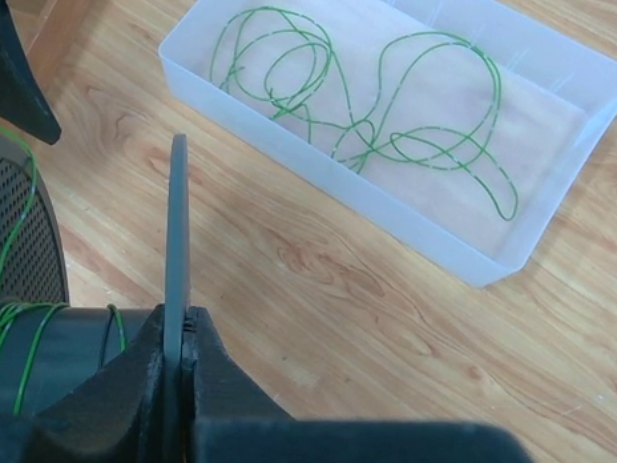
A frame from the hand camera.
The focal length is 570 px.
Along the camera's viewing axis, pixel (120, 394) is 83 millimetres out.
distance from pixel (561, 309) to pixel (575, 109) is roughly 157 millimetres
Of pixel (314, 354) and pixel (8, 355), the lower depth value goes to pixel (8, 355).
